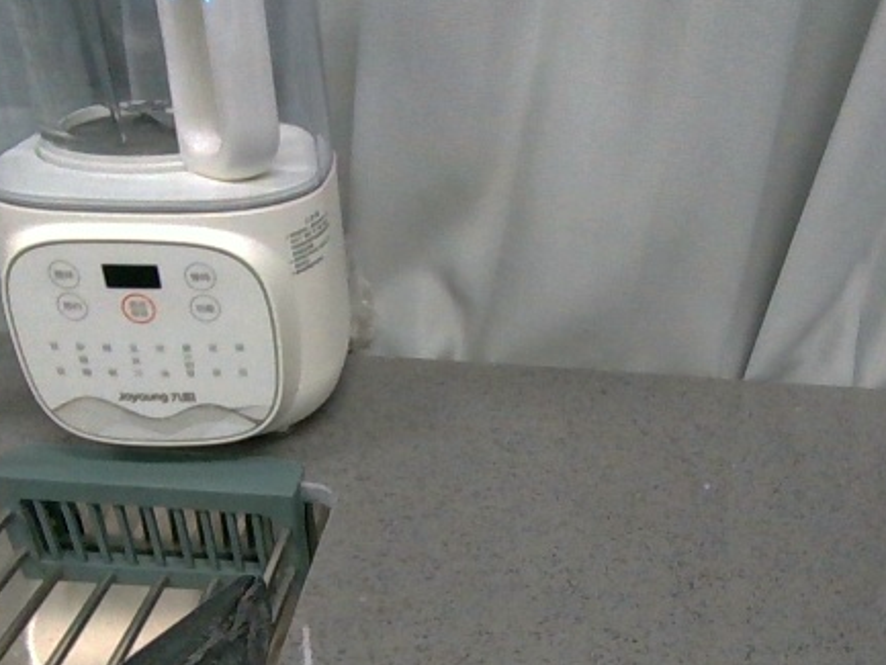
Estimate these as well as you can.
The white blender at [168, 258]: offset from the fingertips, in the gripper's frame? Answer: Move the gripper 0.206 m to the left, 0.063 m down and 0.362 m forward.
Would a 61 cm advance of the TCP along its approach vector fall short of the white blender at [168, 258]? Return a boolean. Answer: False
